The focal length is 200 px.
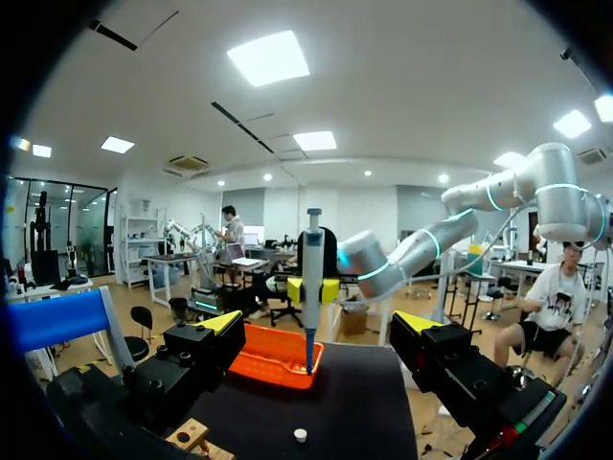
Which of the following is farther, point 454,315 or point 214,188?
point 214,188

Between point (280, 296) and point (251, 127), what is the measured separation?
91.87 inches

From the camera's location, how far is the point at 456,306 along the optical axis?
2.72m

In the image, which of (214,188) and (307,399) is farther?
(214,188)

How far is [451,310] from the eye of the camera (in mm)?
2277

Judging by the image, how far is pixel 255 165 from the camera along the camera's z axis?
12.810 feet

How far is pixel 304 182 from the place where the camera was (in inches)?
208.51

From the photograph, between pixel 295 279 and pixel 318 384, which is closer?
pixel 295 279

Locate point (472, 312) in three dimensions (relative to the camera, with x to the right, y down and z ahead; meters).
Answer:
(2.423, 1.135, 2.308)

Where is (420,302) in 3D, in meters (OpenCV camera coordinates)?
(1.832, 1.107, 3.139)

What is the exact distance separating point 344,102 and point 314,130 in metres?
0.81

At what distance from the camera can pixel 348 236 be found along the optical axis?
17.242 feet

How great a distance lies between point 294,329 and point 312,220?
2.31 metres

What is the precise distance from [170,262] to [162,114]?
6.638 feet

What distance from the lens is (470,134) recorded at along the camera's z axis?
2042 millimetres

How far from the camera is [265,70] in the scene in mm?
1285

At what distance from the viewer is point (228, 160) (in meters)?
3.62

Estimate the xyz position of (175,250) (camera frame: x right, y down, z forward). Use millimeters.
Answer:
(-3536, 277, 4244)

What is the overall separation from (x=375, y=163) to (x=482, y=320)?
10.799 ft

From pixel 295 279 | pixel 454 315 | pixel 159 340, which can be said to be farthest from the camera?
pixel 454 315

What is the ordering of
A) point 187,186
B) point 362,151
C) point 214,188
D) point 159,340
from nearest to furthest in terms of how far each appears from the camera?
point 159,340 < point 362,151 < point 187,186 < point 214,188

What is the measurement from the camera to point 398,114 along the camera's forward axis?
2.05 metres

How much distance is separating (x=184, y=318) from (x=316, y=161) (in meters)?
3.44
